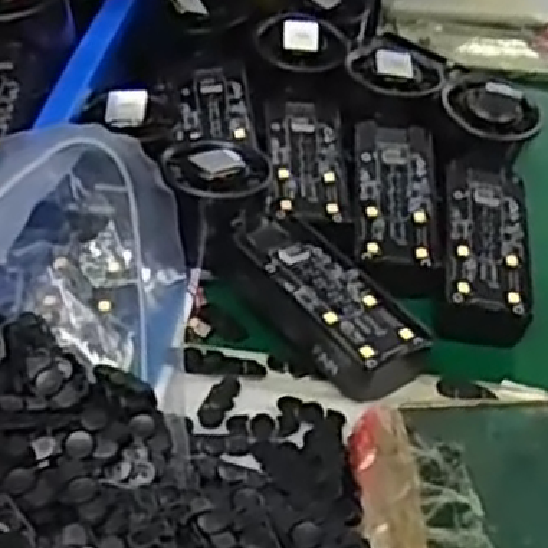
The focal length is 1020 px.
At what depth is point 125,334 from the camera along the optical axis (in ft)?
1.462

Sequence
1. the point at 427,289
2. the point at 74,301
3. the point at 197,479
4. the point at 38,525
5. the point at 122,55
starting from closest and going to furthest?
1. the point at 38,525
2. the point at 197,479
3. the point at 74,301
4. the point at 427,289
5. the point at 122,55

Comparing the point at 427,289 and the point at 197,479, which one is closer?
the point at 197,479

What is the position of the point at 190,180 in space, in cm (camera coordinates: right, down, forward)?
(-4.1, -4.5, 50.5)

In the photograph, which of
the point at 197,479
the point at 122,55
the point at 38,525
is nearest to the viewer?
the point at 38,525

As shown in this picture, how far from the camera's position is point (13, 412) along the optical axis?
0.394 meters

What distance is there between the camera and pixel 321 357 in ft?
1.486

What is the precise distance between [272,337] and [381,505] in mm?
117

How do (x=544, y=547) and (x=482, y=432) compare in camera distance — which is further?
(x=482, y=432)

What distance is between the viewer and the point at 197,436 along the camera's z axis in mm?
422

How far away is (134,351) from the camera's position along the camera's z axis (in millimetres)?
443

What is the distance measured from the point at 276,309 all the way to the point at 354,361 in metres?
0.054

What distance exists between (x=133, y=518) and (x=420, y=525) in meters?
0.108

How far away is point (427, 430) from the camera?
15.97 inches

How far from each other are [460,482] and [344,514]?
4.6 cm

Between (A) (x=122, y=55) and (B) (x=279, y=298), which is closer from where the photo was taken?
(B) (x=279, y=298)

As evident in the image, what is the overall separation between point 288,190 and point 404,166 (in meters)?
0.065

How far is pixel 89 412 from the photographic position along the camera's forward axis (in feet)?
1.326

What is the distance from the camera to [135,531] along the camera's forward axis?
0.372 m

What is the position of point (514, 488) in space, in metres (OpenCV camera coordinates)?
(0.091, 0.082, 0.383)

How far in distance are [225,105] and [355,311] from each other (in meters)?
0.184

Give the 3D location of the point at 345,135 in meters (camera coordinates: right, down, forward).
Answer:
(0.040, -0.076, 0.577)

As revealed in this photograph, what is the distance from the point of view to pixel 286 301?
1.536 ft
